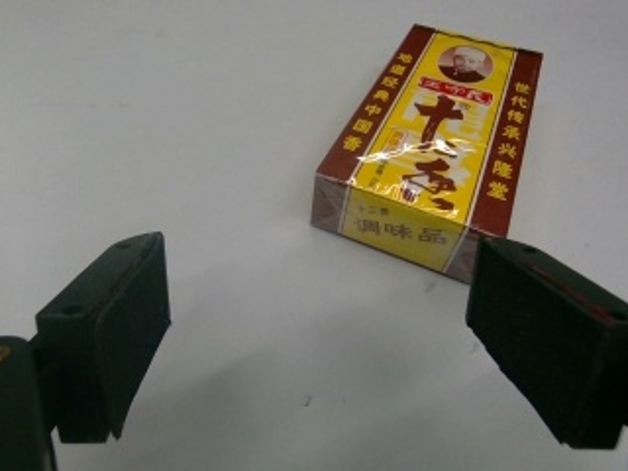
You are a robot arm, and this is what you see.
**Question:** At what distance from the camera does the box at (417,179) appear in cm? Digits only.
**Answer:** 13.1

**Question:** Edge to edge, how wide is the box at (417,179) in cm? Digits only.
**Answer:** 5.7

